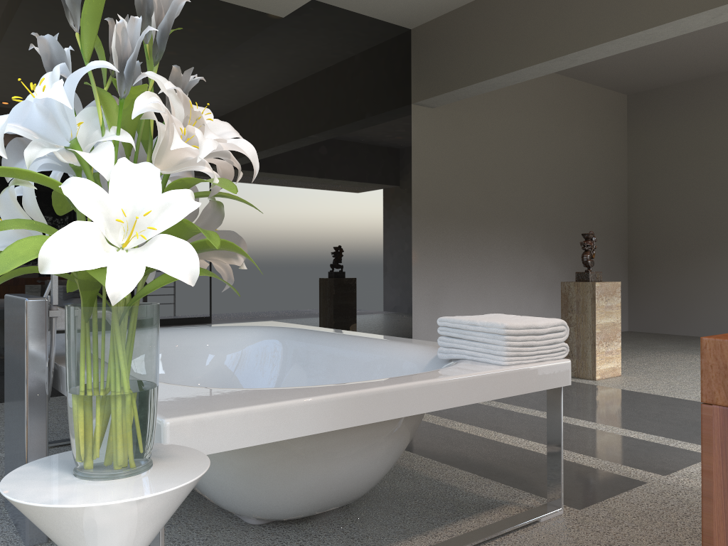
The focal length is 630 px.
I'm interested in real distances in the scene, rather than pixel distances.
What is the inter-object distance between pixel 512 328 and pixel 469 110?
187 inches

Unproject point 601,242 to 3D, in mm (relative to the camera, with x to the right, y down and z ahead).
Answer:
(2888, -299, 7656)

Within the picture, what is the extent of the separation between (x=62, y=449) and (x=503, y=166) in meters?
5.05

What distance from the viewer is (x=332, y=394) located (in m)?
1.47

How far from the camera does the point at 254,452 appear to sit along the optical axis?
66.4 inches

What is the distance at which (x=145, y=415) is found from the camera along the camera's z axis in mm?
977

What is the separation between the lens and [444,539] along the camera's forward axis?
185cm

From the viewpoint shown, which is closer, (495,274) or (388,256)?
(388,256)

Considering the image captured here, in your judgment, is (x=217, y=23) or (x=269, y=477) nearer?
(x=269, y=477)

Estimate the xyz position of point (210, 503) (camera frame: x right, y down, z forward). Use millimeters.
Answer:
(-523, 805, 2143)

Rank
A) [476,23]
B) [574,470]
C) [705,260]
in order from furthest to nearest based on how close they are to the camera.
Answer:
[705,260] > [476,23] > [574,470]

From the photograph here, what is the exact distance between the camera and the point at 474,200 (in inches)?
248

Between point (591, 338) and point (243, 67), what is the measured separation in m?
3.24

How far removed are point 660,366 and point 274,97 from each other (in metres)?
3.77

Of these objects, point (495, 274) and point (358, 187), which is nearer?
point (358, 187)

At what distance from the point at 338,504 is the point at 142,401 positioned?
3.68 ft

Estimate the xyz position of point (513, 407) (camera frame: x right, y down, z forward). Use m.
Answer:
(0.86, 0.81, 3.61)

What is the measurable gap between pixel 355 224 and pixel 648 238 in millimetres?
4313

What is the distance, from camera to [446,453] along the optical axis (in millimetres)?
2720

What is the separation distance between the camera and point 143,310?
3.18 feet

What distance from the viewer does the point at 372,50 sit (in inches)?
217

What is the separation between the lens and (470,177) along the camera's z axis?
626 centimetres

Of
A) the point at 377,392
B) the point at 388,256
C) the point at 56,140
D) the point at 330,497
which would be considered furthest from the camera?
the point at 388,256
